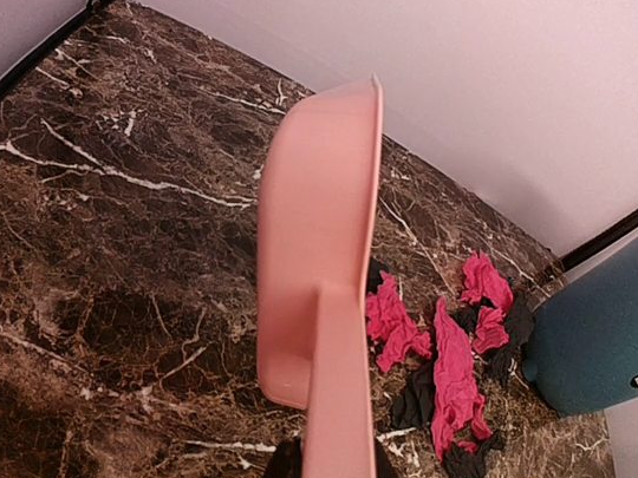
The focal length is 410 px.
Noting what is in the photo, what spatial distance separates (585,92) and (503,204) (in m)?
0.309

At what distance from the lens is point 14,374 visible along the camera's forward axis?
8.00 inches

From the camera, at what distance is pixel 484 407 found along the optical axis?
0.448 m

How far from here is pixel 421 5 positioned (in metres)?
0.520

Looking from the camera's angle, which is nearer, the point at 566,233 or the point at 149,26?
the point at 149,26

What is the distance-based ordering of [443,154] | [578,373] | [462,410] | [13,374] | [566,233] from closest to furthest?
1. [13,374]
2. [462,410]
3. [578,373]
4. [443,154]
5. [566,233]

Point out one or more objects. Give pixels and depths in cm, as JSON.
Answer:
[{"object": "dustpan", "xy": [318, 228], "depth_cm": 11.2}]

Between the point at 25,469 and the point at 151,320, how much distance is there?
5.76 inches

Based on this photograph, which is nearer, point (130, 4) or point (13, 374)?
point (13, 374)

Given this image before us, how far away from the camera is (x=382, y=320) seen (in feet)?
1.285

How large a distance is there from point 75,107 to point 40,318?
0.218 metres

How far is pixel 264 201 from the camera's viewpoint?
0.376 ft

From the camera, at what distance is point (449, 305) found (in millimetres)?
514

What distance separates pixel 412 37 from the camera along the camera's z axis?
1.841 feet

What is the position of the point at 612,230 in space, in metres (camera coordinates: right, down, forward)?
(0.759, -0.022, 0.859)

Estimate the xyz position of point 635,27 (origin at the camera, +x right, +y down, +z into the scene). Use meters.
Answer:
(0.543, -0.365, 0.482)

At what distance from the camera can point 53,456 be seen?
0.192m

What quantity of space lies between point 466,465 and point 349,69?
0.576 metres
